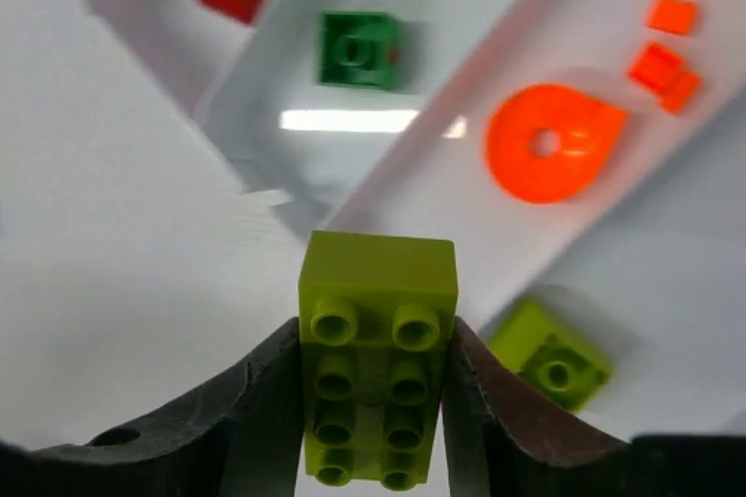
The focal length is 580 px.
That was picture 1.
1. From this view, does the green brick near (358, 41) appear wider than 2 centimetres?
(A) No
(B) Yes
(B)
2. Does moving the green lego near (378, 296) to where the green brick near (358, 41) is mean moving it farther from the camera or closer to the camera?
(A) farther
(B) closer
(A)
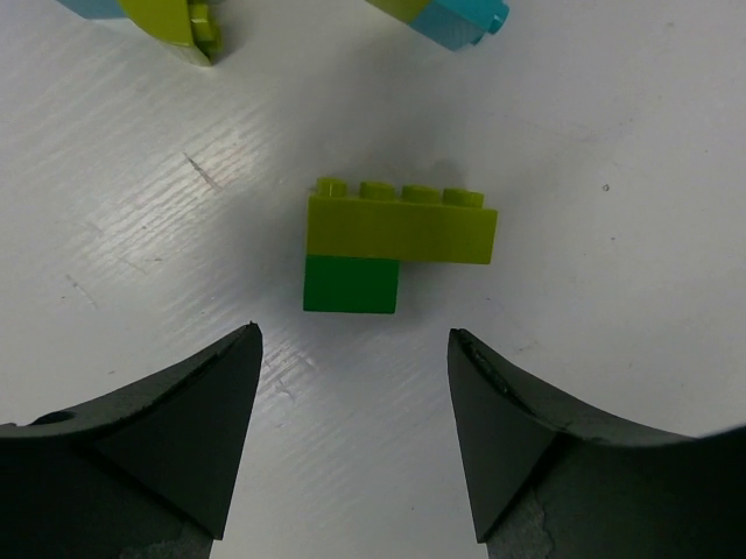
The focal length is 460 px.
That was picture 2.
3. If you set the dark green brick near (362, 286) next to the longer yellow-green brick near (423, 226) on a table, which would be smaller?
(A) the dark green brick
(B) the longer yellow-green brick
(A)
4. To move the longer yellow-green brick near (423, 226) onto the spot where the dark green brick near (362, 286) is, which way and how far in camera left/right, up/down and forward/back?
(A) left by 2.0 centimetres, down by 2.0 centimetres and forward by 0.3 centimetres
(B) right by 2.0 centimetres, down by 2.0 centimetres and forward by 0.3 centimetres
(A)
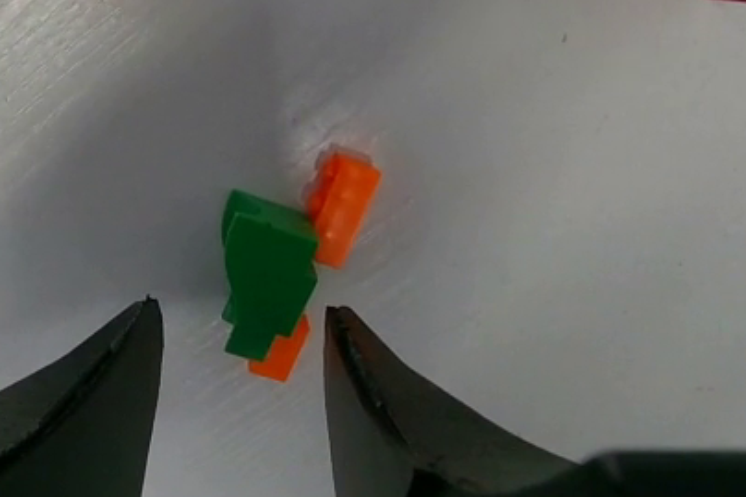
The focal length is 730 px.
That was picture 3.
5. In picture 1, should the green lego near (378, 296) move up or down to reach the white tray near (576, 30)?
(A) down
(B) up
(B)
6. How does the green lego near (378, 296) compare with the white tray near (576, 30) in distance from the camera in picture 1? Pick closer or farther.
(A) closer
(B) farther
(A)
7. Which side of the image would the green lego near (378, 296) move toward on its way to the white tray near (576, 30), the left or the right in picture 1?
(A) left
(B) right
(B)
